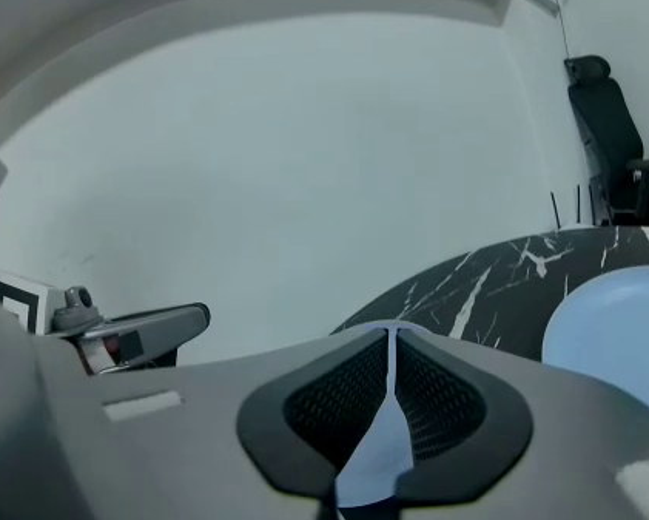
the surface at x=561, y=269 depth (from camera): 23.9 centimeters.
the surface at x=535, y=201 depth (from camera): 62.1 centimeters.
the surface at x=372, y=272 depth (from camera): 46.0 centimeters.
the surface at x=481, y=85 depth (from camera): 45.3 centimeters.
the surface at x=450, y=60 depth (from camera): 40.8 centimeters.
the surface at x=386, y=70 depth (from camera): 37.5 centimeters.
